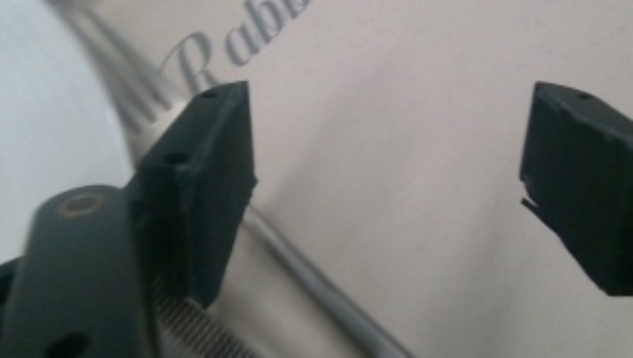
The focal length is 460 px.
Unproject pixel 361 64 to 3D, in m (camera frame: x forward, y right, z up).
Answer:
(0.154, 0.015, 0.038)

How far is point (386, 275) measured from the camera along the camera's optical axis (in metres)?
0.137

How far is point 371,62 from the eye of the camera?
6.08 inches

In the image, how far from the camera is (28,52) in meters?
0.115

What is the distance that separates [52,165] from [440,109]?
111mm

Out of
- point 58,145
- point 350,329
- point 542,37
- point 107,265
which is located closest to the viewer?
point 107,265

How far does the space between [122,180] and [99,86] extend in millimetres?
24

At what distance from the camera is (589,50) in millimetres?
160

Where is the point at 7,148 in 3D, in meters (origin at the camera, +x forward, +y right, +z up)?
(0.114, -0.071, 0.007)

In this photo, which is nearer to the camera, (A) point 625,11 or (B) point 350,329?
(B) point 350,329

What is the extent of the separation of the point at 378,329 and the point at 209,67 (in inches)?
3.77

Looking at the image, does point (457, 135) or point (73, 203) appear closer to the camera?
point (73, 203)

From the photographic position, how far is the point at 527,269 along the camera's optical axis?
14.0cm

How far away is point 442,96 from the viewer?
152 millimetres

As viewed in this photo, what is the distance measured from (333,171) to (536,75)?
0.081 metres

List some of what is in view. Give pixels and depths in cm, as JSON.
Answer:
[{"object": "fork", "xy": [335, 316], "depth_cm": 13.3}]

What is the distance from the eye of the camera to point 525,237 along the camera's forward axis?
14.2 cm

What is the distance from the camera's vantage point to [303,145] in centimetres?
14.6
